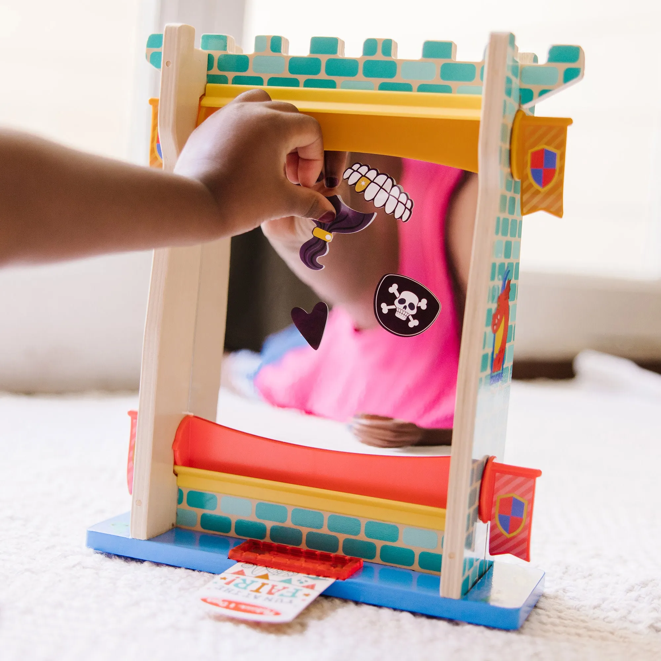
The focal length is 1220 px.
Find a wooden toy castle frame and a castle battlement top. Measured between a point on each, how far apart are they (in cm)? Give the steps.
Wooden toy castle frame: pixel (333, 478), depth ≈ 83.4 cm
Castle battlement top: pixel (374, 66), depth ≈ 81.0 cm
Offset in the image plane ≈ 27.7 cm
Depth offset = 83.4 − 81.0 = 2.4 cm
Total distance = √(offset in the image plane² + depth offset²) = √(27.7² + 2.4²) = 27.8 cm
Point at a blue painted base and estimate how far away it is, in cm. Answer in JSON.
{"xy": [365, 585], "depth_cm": 77.2}
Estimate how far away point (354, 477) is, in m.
0.83
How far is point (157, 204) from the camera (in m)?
0.60
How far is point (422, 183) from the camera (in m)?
0.83
